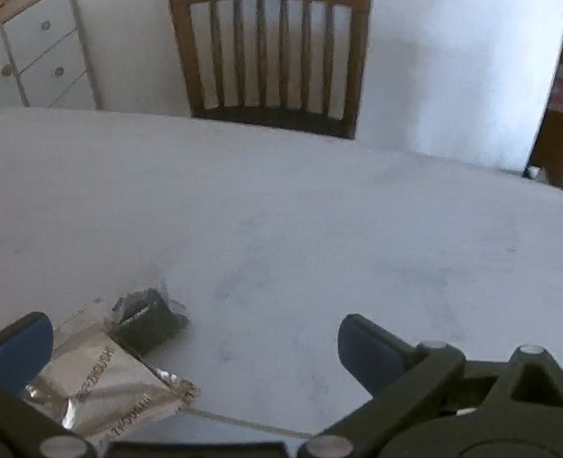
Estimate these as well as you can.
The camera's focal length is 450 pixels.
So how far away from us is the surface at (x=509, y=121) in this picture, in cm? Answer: 108.3
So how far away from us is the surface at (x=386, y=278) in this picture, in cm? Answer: 31.6
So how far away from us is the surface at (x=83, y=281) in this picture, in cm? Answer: 30.7
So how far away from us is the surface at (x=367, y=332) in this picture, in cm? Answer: 11.6
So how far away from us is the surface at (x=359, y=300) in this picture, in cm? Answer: 30.2
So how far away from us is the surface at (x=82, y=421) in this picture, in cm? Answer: 19.5
